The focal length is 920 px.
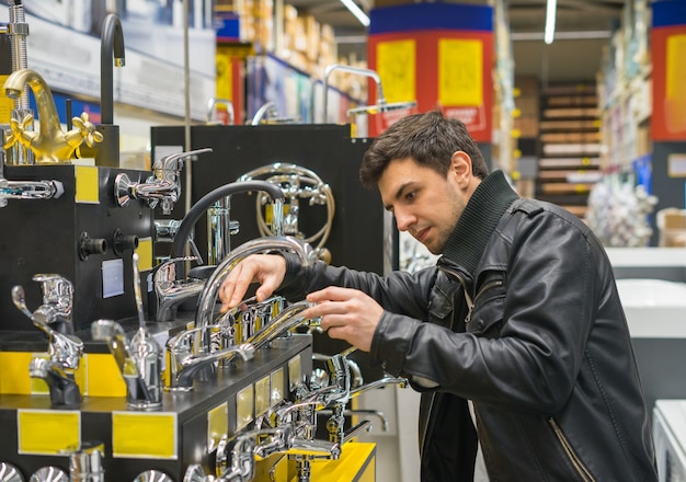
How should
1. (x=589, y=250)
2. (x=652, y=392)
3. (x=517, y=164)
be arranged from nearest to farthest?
(x=589, y=250), (x=652, y=392), (x=517, y=164)

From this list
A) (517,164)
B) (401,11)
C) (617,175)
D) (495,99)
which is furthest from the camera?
(517,164)

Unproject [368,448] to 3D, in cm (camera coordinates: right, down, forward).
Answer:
(6, 51, 228)

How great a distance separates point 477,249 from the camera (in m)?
1.83

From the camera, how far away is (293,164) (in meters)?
3.12

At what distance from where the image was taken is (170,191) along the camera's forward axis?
1824 mm

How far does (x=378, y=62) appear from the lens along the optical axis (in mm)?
8461

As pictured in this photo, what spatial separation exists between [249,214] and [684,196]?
712cm

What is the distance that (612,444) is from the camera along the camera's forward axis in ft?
5.60

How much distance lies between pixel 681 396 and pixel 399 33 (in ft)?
16.7

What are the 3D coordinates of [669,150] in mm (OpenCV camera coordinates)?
(3183, -883, 8992)

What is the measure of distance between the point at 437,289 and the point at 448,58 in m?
6.27

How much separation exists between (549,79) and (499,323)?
1757cm

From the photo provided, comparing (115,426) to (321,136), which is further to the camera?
(321,136)

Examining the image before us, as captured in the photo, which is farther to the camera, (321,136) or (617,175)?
(617,175)

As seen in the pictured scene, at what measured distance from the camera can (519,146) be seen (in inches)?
712

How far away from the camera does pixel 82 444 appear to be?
1299 mm

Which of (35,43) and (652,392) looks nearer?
(35,43)

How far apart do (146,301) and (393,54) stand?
22.5 ft

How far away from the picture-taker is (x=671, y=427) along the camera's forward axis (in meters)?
3.58

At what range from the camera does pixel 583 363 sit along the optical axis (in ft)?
5.63

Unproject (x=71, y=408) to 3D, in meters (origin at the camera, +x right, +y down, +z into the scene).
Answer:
(-0.41, 0.25, 1.38)

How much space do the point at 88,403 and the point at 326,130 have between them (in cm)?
188
